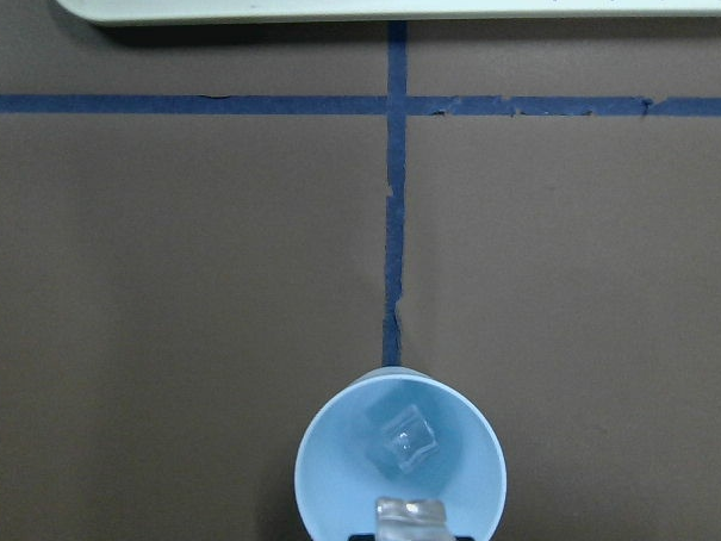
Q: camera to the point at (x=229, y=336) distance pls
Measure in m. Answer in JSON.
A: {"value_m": 0.287}
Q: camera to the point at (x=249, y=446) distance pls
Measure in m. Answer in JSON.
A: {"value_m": 0.286}
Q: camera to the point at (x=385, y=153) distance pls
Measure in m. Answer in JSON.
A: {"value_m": 0.284}
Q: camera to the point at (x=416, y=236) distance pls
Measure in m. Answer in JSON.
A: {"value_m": 0.283}
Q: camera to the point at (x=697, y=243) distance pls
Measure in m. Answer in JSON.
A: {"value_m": 0.277}
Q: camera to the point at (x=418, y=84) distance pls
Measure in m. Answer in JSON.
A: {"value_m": 0.284}
